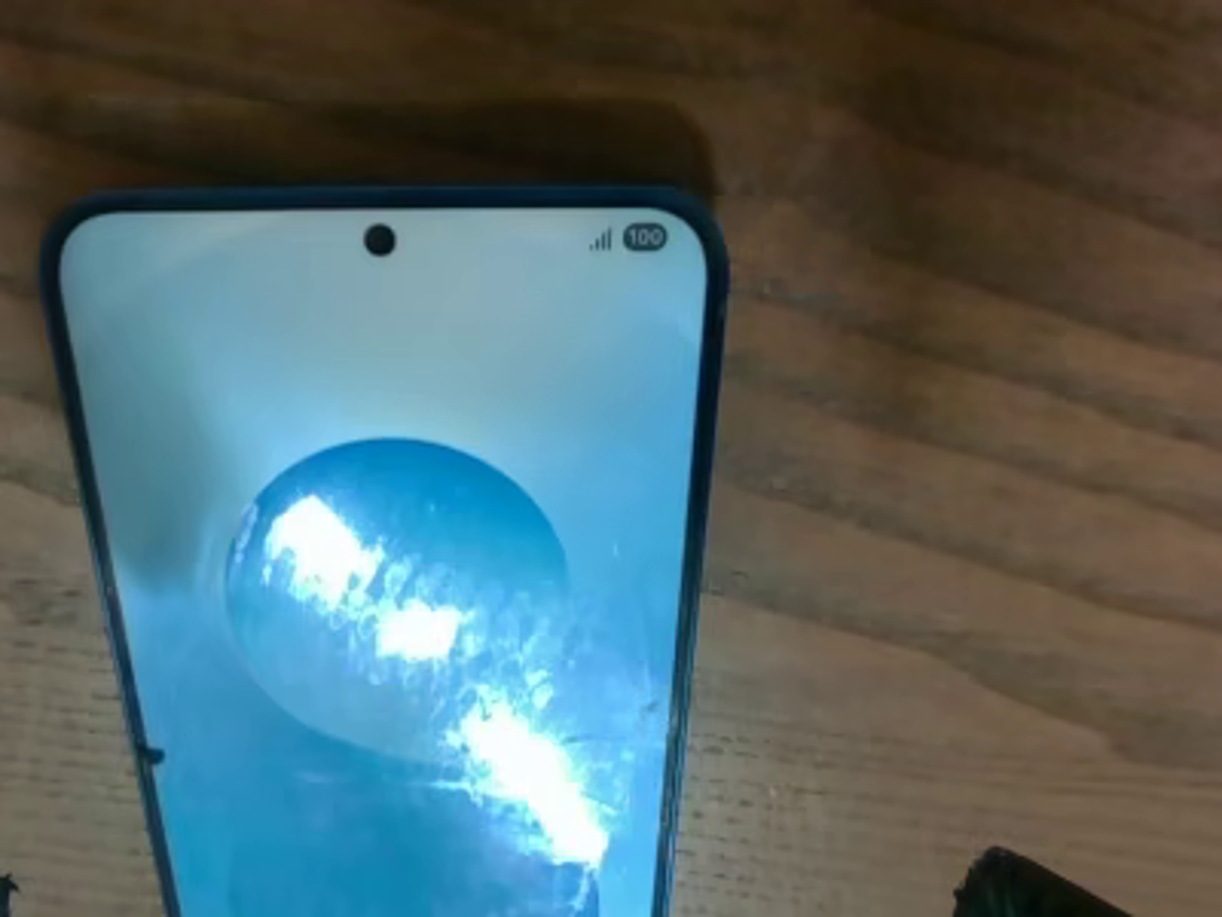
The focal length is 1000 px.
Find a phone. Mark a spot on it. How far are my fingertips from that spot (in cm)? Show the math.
Where the fingertips would meet: at (476, 902), depth ≈ 9.5 cm
Phone: at (389, 377), depth ≈ 11.4 cm
Forward = object depth - fingertip depth = 11.4 - 9.5 = 1.9 cm
Right of the fingertips ≈ -1.0 cm
Down from the fingertips ≈ -5.4 cm
Total distance = √(forward² + right² + down²) = √(1.9² + (-1.0)² + (-5.4)²) = 5.8 cm
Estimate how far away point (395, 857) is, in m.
0.145
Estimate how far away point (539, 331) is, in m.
0.111
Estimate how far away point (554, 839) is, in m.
0.144
